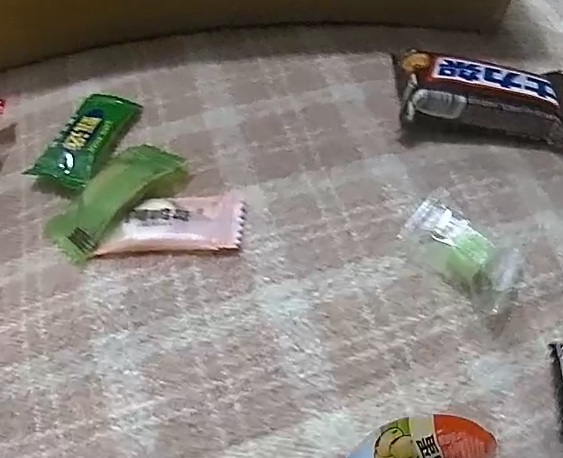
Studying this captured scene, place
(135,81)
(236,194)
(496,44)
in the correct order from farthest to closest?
(496,44), (135,81), (236,194)

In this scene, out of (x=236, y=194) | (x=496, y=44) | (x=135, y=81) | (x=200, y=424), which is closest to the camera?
(x=200, y=424)

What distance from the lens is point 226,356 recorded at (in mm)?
133

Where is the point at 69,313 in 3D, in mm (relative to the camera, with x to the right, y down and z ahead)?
(-62, 21, 139)

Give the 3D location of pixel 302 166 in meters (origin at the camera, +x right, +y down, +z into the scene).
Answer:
(0.007, -0.021, 0.171)

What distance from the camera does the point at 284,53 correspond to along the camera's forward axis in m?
0.205

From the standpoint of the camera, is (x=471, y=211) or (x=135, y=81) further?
(x=135, y=81)

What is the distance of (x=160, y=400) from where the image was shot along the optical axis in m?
0.126

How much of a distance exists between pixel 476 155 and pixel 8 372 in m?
0.168

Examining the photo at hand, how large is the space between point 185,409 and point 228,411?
0.44 inches

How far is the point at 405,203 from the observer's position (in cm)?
16.2

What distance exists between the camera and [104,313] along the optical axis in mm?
140

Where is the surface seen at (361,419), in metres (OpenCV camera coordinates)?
(0.020, 0.048, 0.124)

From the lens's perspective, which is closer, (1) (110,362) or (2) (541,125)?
(1) (110,362)

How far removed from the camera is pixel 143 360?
0.132 metres

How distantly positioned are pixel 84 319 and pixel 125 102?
8.5 cm

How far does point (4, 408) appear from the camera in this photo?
12.3 centimetres

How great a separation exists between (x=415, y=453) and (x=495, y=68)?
0.146m

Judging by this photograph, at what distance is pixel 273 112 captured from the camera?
0.608 ft

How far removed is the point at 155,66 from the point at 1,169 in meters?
0.071

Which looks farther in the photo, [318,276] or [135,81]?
[135,81]

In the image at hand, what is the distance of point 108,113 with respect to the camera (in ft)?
0.591

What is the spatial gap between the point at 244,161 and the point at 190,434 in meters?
0.089
